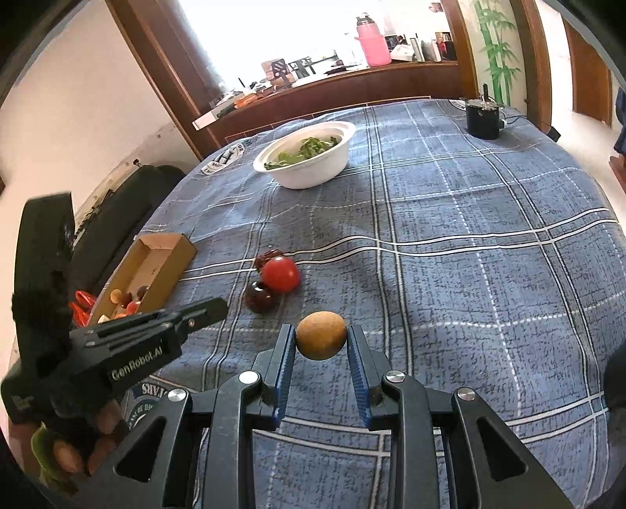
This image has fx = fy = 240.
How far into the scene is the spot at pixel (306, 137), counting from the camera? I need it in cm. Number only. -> 34.4
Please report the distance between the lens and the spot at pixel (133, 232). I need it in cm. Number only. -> 98.5
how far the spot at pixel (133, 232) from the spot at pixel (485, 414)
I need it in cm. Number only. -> 140.9
